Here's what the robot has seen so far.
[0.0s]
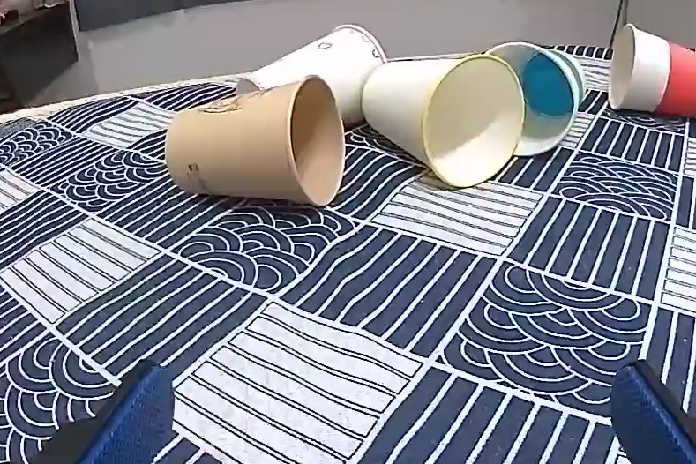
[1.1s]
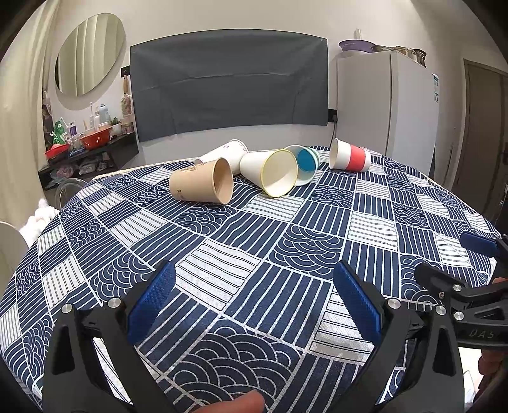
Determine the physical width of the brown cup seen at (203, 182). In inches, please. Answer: 2.3 inches
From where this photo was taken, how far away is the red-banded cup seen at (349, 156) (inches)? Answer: 15.1 inches
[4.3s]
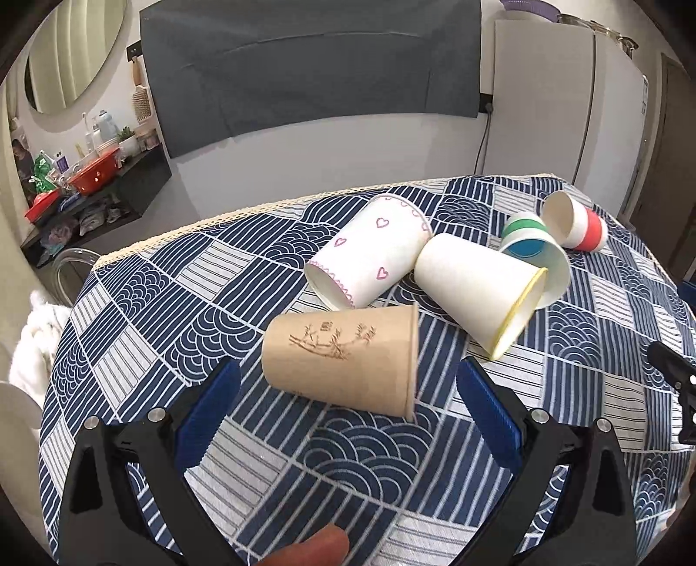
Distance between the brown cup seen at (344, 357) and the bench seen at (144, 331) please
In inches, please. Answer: 8.6 inches
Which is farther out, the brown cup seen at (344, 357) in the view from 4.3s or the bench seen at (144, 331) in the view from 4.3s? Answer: the bench
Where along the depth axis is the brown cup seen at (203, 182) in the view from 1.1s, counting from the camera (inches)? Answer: 10.2 inches
